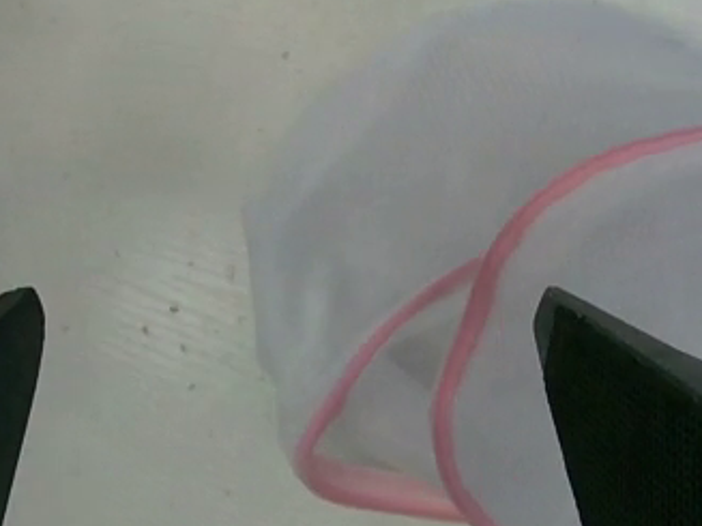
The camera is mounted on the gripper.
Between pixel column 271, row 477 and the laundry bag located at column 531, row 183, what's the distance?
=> 153 millimeters
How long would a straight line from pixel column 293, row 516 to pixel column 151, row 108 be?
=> 172 millimeters
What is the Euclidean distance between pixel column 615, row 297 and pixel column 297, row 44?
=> 150 millimeters
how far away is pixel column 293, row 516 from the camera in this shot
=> 342 millimeters
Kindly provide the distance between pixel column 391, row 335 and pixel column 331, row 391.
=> 33 millimeters
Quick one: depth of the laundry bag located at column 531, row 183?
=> 312 millimeters
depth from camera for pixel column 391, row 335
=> 327 millimeters
